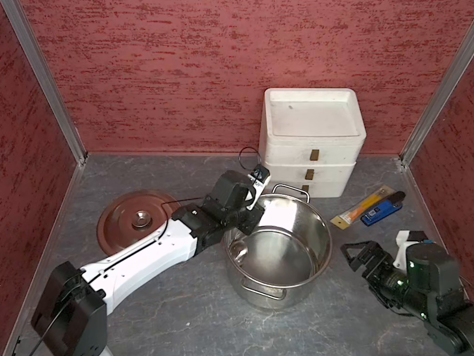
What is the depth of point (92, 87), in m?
1.059
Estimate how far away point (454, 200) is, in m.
1.016
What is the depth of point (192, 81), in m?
1.042
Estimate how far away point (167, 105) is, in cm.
111.1
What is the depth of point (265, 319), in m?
0.868
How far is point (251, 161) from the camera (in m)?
1.230
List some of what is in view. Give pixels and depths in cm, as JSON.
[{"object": "blue stapler", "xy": [394, 202], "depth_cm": 108.5}]
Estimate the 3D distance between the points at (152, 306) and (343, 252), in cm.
50.6
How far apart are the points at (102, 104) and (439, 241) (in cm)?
116.4
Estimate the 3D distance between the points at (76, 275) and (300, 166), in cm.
69.1
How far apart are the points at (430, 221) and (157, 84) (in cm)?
98.6
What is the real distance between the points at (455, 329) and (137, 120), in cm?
101.7
